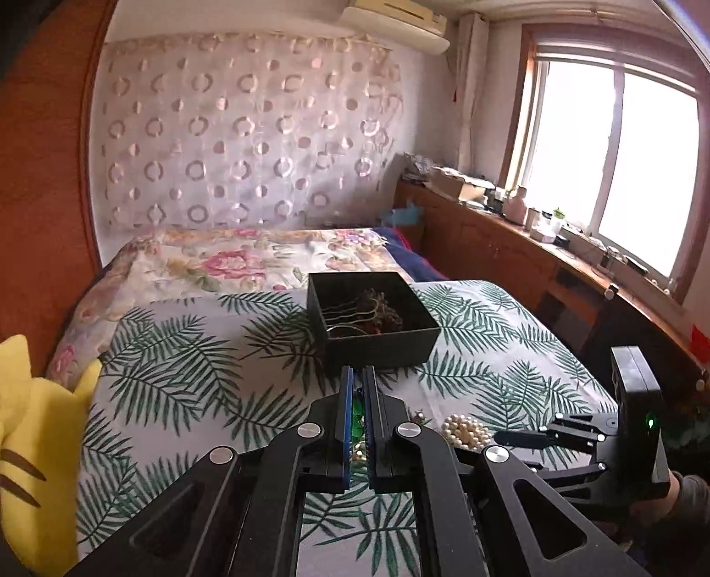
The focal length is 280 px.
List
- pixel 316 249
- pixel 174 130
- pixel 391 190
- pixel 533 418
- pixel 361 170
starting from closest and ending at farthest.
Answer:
pixel 533 418, pixel 316 249, pixel 174 130, pixel 361 170, pixel 391 190

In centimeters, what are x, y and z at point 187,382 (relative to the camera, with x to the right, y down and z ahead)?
(-17.6, 9.6, 24.6)

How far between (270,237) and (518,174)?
1.805m

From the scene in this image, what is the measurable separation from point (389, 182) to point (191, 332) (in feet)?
7.269

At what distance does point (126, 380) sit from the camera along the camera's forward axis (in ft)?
0.732

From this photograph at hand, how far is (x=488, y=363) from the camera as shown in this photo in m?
0.341

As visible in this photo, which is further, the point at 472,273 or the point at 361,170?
the point at 361,170

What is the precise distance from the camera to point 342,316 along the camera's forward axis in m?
0.373

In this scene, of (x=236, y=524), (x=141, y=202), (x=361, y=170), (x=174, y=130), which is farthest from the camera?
(x=361, y=170)

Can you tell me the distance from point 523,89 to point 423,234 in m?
1.449

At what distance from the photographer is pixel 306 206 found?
83.25 inches

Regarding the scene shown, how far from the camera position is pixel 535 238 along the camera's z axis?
51.75 inches

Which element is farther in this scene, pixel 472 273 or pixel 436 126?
pixel 436 126

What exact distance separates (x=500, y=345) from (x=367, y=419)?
1.207 feet

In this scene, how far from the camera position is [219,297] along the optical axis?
37.8cm

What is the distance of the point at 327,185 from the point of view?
2.072m

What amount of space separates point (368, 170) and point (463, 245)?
3.198 feet

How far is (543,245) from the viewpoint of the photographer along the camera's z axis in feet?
4.054

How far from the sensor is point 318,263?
3.892ft

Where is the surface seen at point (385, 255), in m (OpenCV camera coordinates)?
(0.147, -0.161, 1.352)

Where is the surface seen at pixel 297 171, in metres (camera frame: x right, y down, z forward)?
(-0.426, -0.872, 1.942)

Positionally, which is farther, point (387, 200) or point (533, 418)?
point (387, 200)

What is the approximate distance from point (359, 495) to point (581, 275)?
1.345 m
